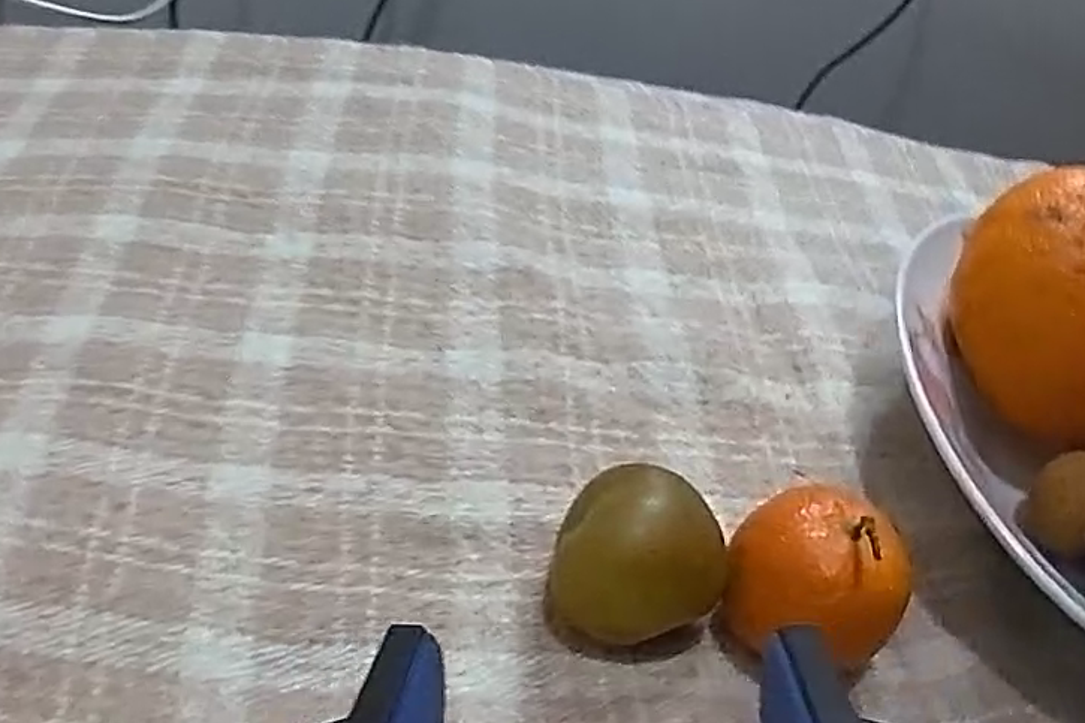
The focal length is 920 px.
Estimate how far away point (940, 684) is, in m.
0.185
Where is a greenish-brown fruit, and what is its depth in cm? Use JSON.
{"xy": [641, 556], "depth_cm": 16.4}
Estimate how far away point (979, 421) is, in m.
0.233
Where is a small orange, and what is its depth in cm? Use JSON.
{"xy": [816, 556], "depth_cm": 16.5}
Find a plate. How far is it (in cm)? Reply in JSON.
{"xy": [1007, 461], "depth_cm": 23.4}
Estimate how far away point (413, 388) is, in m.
0.206
